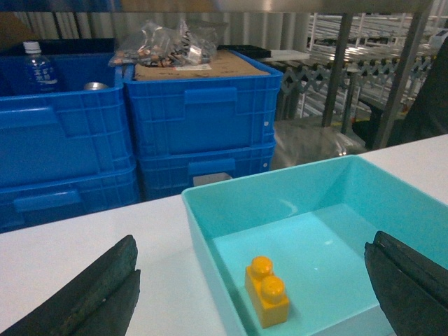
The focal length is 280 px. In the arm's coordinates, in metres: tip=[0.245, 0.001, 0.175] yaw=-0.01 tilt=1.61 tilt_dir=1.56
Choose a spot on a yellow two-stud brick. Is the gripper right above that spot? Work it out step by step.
Yellow two-stud brick: at (266, 292)
Going straight down, the gripper lands: below the picture
Offset right in the picture: about 0.029 m
Offset up in the picture: about 0.128 m
Picture right, in the arm's axes = (cos(yaw), sin(yaw)) = (cos(-0.01), sin(-0.01)) = (1.000, -0.010)
Picture up, in the arm's axes = (-sin(yaw), cos(yaw)) = (0.010, 1.000)
Move = offset right * picture right + offset up * picture up = 0.029 * (1.000, -0.010) + 0.128 * (0.010, 1.000) = (0.030, 0.128) m
Goal = tip + move = (0.245, 0.001) + (0.030, 0.128) = (0.275, 0.129) m
Distance to move = sqrt(0.030^2 + 0.128^2) = 0.131 m
Lined up (within 0.02 m)? 0.131 >= 0.02, so no
